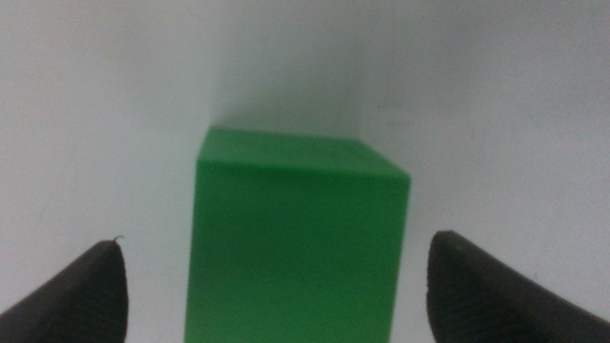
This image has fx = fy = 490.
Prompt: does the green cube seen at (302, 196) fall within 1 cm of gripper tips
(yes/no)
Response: no

